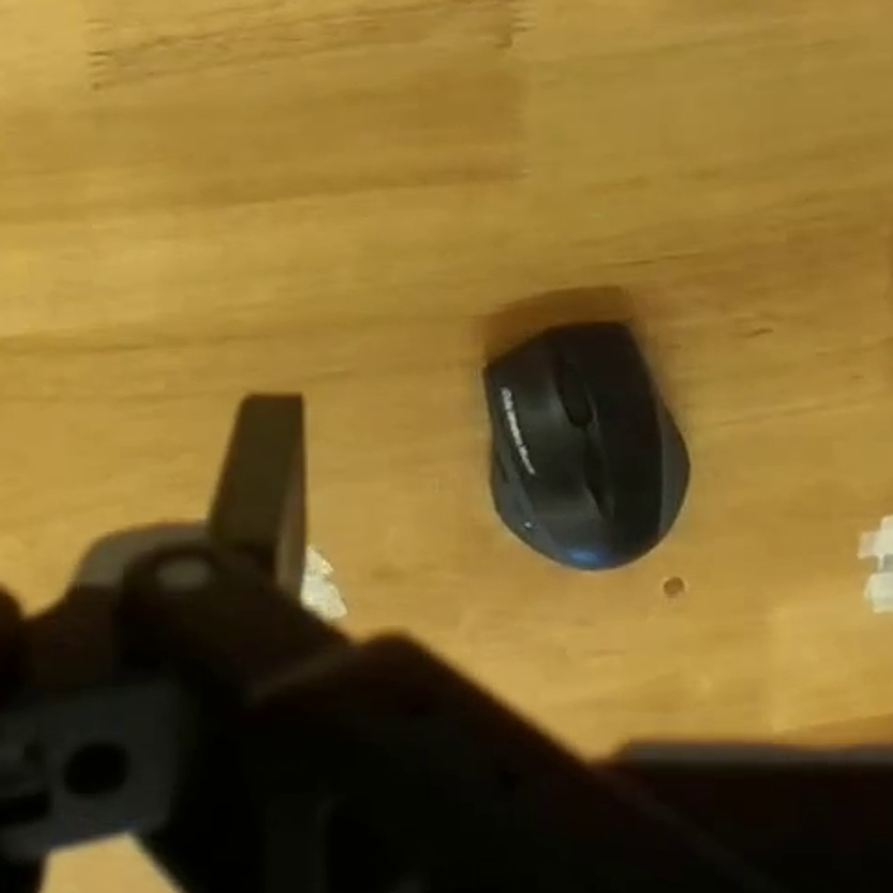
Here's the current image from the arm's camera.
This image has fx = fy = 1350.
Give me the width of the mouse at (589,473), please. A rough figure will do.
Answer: The mouse at (589,473): about 71 mm.
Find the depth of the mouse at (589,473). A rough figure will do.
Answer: Somewhere near 475 mm.
